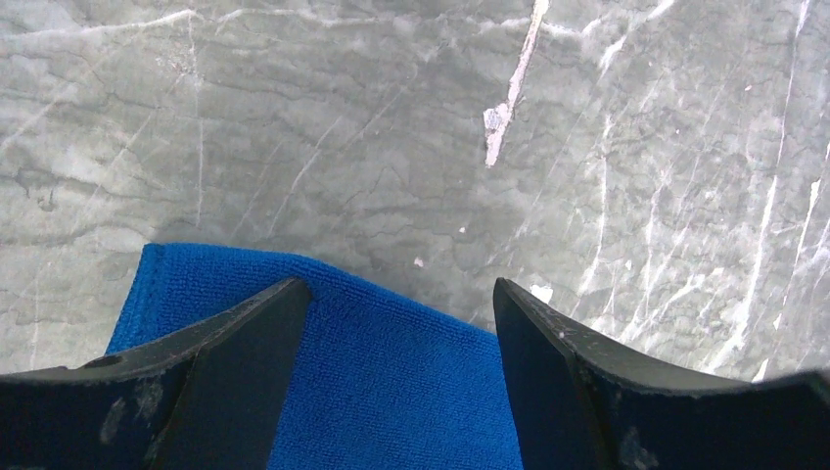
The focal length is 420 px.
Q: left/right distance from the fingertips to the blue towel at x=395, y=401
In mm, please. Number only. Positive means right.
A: -1
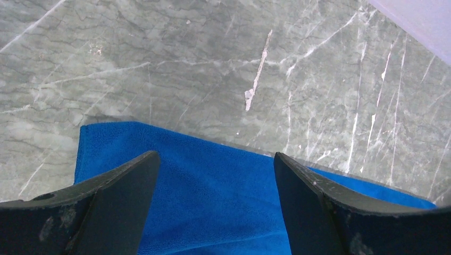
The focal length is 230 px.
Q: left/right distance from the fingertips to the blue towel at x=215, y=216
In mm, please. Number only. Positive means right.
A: -5
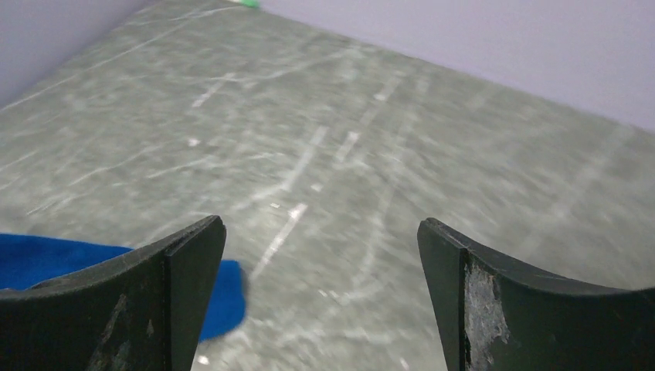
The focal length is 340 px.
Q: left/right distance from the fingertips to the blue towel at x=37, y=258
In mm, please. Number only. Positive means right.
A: -296
